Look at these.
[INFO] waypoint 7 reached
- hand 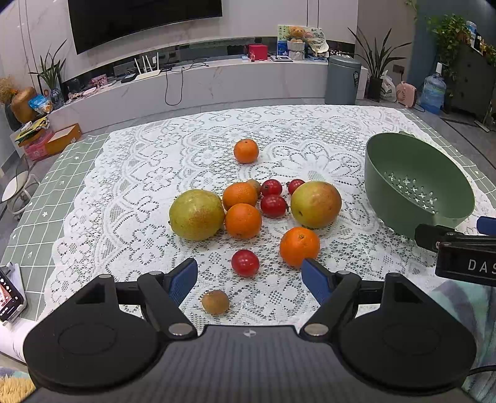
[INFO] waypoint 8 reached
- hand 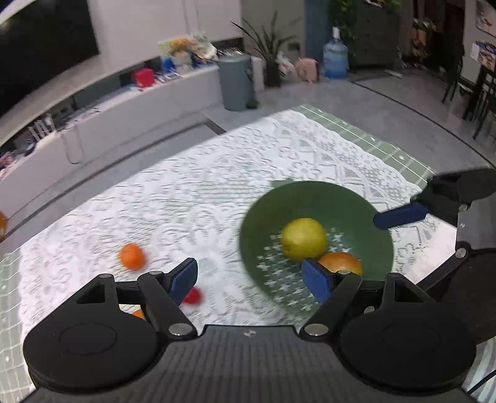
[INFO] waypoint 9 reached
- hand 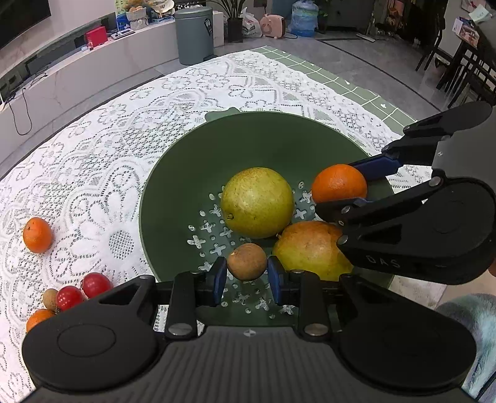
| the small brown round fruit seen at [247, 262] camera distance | 143 mm |
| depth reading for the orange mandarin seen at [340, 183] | 166 mm |
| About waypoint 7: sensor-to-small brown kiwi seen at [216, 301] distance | 216 mm |
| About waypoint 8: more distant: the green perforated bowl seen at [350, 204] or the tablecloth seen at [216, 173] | The tablecloth |
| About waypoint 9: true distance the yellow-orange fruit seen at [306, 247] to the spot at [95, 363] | 152 mm |
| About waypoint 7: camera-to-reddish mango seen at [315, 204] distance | 267 mm |
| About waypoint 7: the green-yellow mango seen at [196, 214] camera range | 257 mm |
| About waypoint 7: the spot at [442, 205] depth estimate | 294 mm |
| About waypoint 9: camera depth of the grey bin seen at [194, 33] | 1124 mm |
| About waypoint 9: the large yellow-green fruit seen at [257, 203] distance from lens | 180 mm |
